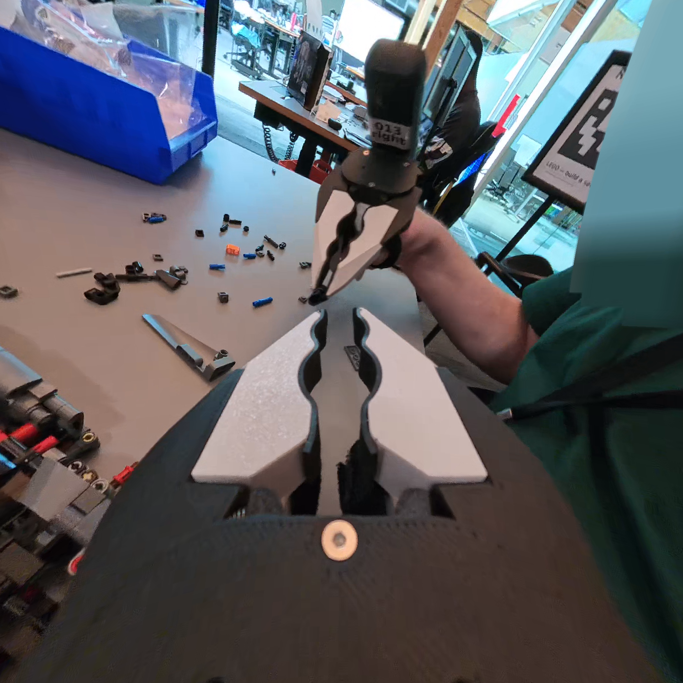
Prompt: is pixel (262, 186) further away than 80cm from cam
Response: No

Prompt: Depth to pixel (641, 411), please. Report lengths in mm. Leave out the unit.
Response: 188

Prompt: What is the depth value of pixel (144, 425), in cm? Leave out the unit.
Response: 19.0

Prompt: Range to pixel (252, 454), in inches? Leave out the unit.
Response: 2.7

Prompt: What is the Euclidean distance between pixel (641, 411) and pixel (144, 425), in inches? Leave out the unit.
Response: 12.9

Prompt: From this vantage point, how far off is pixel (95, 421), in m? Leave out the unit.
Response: 0.180

